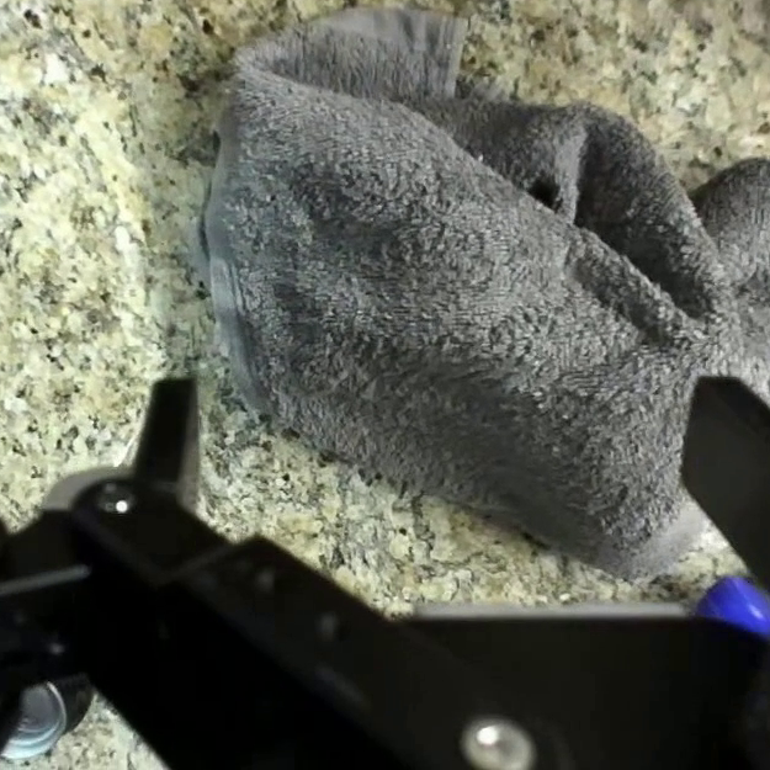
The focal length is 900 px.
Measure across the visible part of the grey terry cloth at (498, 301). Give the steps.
Real span ~ 18.6 cm
Endpoints: (428, 490), (572, 104)
Span in pixels = sqrt((572 - 428)**2 + (490 - 104)**2) = 412 px
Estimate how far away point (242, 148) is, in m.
0.36
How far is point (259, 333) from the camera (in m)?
0.39
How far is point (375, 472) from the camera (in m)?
0.47
